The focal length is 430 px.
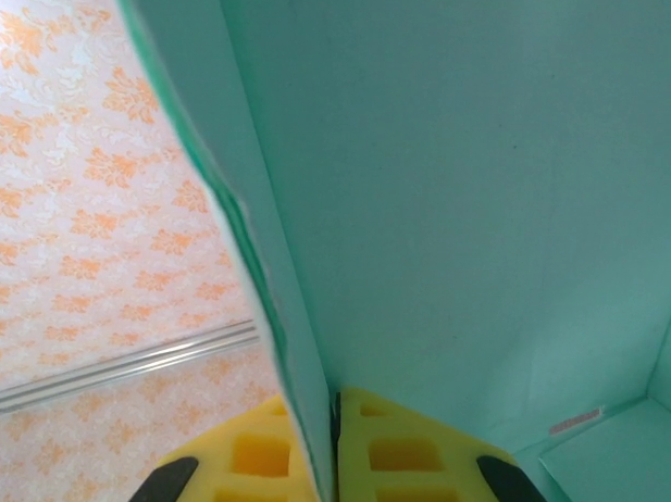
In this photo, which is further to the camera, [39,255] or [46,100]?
[39,255]

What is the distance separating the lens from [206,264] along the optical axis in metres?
0.617

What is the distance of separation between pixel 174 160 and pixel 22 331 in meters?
0.420

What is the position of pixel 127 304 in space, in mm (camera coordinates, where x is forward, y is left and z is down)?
(652, 320, 83)

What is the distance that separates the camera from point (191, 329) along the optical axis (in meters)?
0.768

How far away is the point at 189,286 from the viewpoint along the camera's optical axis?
652 mm

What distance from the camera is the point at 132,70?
36.2 centimetres

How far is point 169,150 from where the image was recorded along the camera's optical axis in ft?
1.440

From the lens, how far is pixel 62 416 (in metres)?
0.765

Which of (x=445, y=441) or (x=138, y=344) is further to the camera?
(x=138, y=344)

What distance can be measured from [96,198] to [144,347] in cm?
39.7

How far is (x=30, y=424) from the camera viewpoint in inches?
30.11

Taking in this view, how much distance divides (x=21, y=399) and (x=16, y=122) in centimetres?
61.1

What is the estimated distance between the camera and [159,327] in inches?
28.80

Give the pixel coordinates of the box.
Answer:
(474, 210)

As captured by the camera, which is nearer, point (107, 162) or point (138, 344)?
point (107, 162)

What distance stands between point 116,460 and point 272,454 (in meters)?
0.800

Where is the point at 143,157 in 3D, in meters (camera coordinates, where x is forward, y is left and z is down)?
(0.437, 0.199, -0.097)
